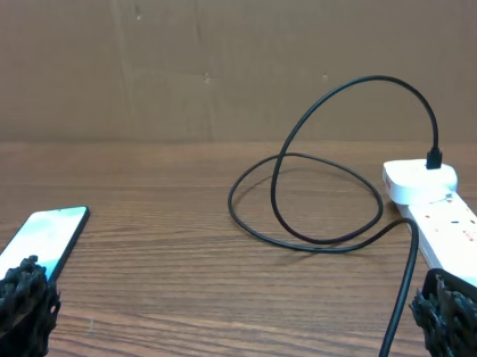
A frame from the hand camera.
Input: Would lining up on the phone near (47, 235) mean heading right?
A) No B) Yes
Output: A
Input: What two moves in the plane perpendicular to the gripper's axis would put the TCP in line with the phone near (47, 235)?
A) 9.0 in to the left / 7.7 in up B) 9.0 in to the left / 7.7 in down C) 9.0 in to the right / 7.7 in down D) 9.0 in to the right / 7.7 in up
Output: B
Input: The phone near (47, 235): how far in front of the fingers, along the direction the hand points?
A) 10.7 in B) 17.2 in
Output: A
